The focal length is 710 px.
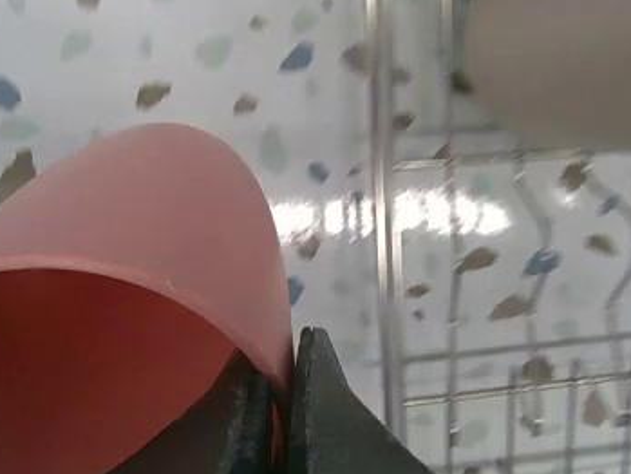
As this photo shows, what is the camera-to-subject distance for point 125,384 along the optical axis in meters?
0.172

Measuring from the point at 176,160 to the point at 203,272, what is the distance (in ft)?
0.177

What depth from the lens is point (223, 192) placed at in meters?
0.157

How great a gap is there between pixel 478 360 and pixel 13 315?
23.9cm

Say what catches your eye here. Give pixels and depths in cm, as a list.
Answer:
- coral-pink cup (87, 308): 17.9 cm

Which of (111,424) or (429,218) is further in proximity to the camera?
(429,218)

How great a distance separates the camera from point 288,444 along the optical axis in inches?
3.44

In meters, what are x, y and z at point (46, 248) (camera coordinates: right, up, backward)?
(-0.041, -0.002, -0.108)

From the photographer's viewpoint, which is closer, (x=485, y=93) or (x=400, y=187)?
(x=485, y=93)

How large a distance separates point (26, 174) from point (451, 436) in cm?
23.4

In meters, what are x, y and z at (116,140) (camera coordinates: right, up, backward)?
(-0.048, 0.023, -0.171)

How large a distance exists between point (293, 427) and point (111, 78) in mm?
227

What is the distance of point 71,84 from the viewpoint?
286 mm

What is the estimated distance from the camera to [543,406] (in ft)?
1.167

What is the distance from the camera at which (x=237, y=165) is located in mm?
191

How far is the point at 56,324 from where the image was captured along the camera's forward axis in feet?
0.561

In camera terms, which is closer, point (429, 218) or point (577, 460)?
point (429, 218)

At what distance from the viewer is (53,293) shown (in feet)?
0.569
